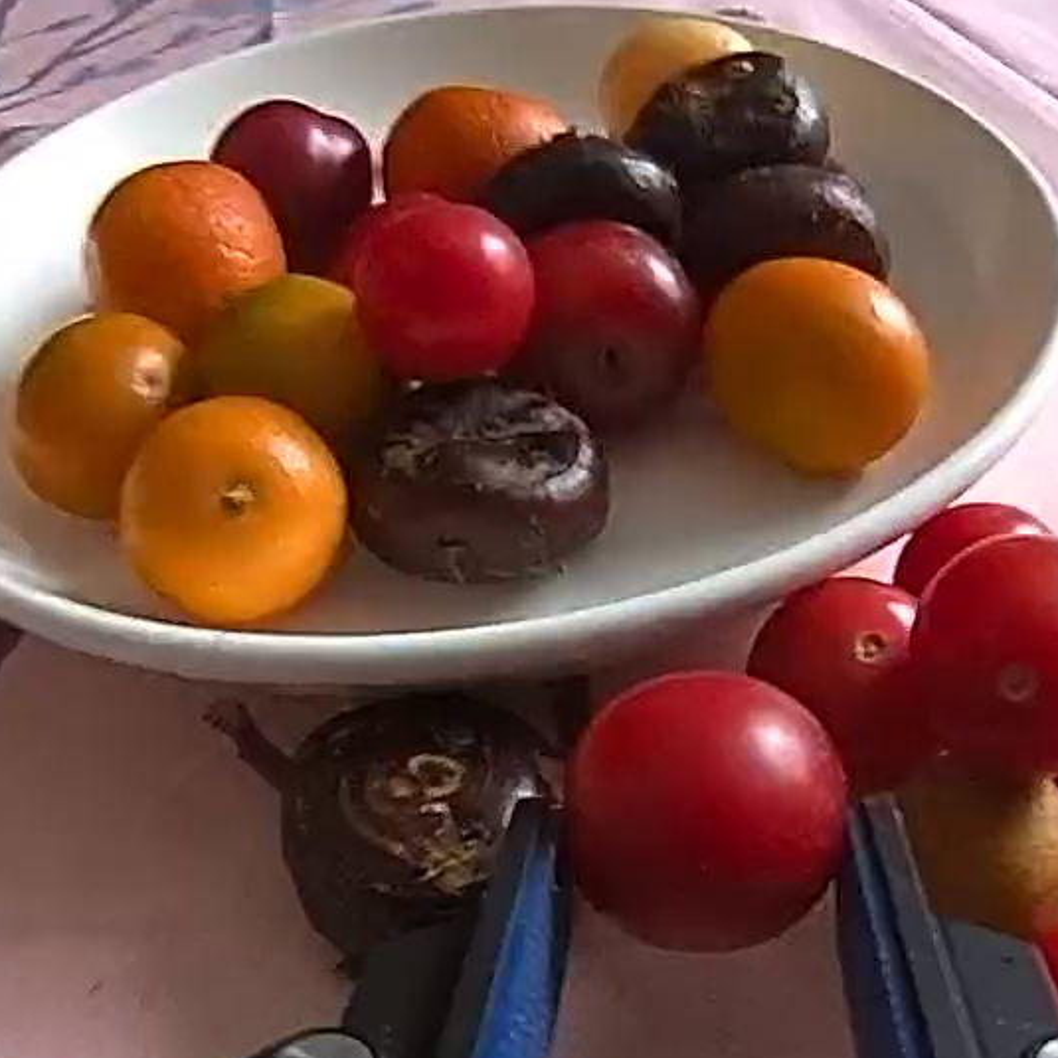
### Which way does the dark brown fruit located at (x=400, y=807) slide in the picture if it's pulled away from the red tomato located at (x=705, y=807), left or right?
Left.

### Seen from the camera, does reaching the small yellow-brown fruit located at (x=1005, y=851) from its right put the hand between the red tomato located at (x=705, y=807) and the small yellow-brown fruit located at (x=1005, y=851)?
No.

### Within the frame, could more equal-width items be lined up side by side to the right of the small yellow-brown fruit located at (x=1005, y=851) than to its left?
No.

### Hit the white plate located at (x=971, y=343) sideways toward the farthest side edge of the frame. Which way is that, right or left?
Left.

